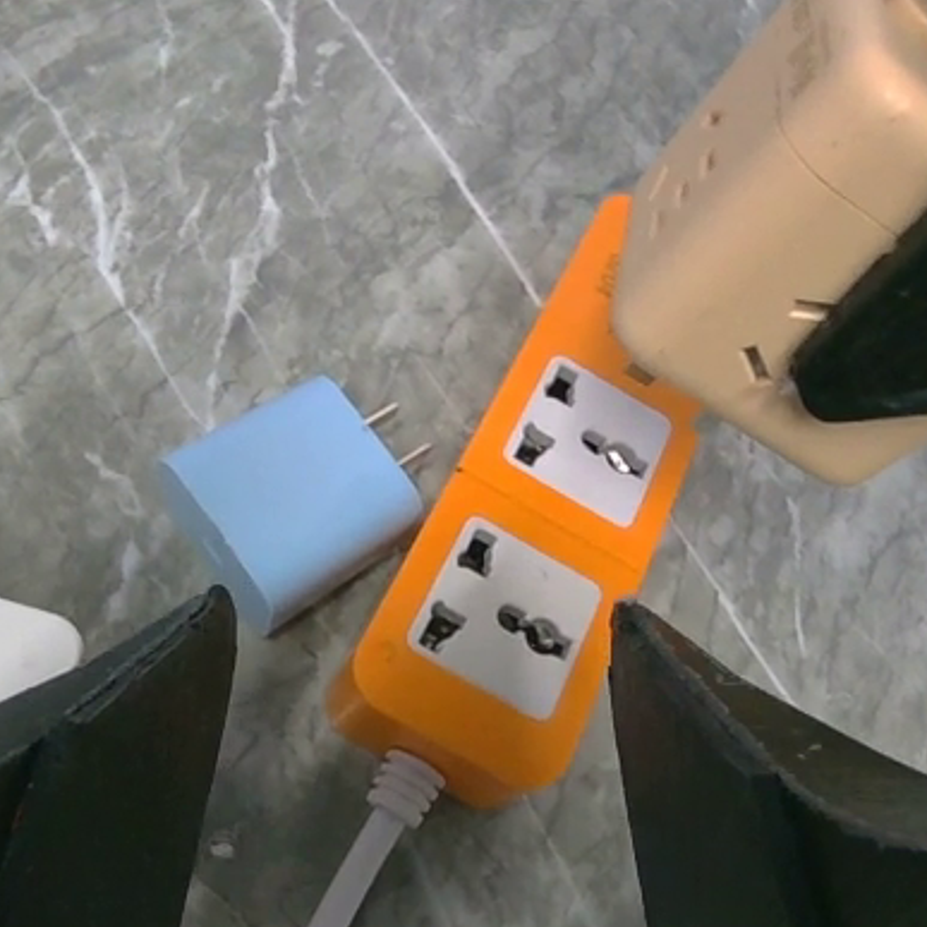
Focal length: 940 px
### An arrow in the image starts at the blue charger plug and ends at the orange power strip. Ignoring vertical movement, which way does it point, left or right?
Right.

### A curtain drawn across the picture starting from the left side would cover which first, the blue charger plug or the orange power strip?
The blue charger plug.

